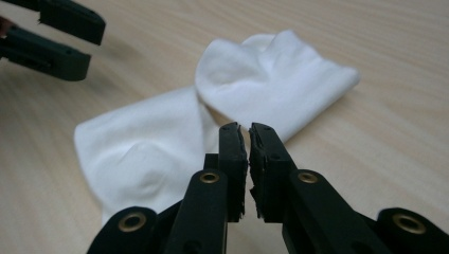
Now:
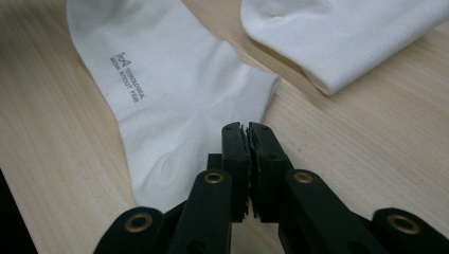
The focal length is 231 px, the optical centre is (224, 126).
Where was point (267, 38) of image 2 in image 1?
[218, 104]
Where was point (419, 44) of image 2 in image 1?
[341, 102]
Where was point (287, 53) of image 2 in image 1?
[234, 117]
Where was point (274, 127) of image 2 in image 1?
hidden
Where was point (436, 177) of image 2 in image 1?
hidden
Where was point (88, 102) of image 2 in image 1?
[64, 166]
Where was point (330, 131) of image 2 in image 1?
hidden
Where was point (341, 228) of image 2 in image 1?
on the gripper
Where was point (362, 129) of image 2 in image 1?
hidden
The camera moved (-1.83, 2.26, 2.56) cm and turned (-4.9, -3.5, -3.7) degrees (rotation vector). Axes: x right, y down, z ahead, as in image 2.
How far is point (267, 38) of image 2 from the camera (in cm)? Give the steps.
Same point in image 1: (218, 104)
Lens distortion: small
Without the rotation = (218, 104) rotated by (4.9, 3.5, 3.7) degrees = (234, 84)
Parallax in y = 84 - 38 = 46 px
Pixels from centre = 84 - 126 = -42 px
Depth = (focal length * move down - pixels from centre * move ahead) / parallax = (231 * 2.26 - (-42) * 2.56) / 46 = (522.06 - (-107.52)) / 46 = 629.58 / 46 = 13.7 cm
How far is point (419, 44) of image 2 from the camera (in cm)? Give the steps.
Same point in image 1: (341, 102)
Lens distortion: small
Without the rotation = (341, 102) rotated by (4.9, 3.5, 3.7) degrees = (363, 89)
Parallax in x = 363 - 419 = -56 px
Pixels from centre = 363 - 224 = 139 px
Depth = (focal length * move right - pixels from centre * move ahead) / parallax = (231 * (-1.83) - 139 * 2.56) / (-56) = (-422.73 - 355.84) / (-56) = -778.57 / (-56) = 13.9 cm
